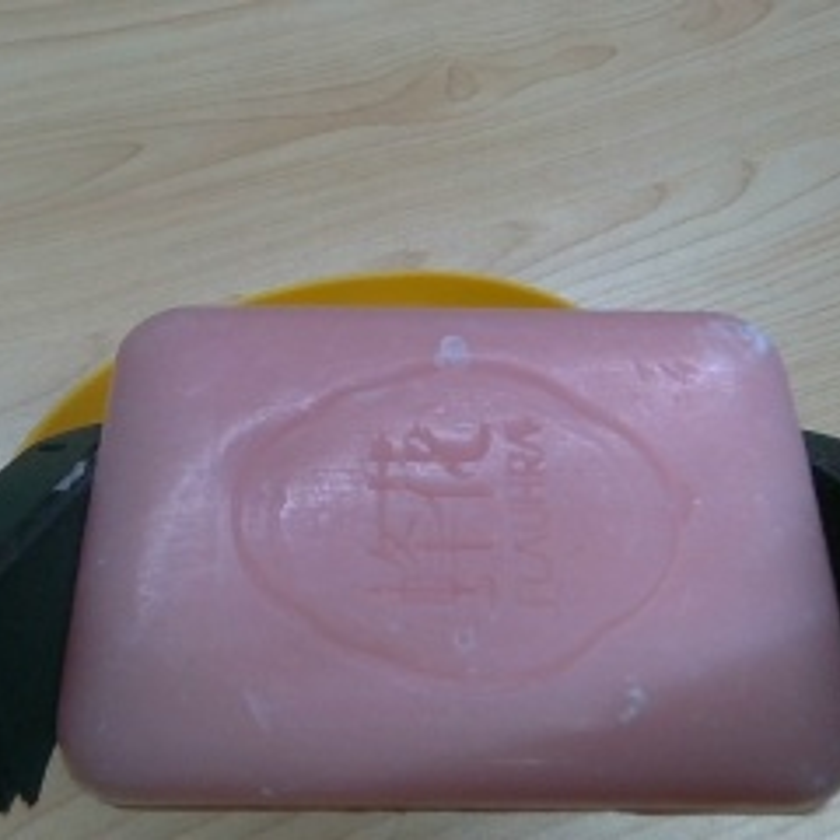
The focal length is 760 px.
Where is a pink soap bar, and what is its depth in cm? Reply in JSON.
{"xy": [453, 593], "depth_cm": 7.3}
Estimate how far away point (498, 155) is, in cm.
24.1
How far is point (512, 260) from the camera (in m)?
0.227
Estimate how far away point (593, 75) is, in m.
0.257
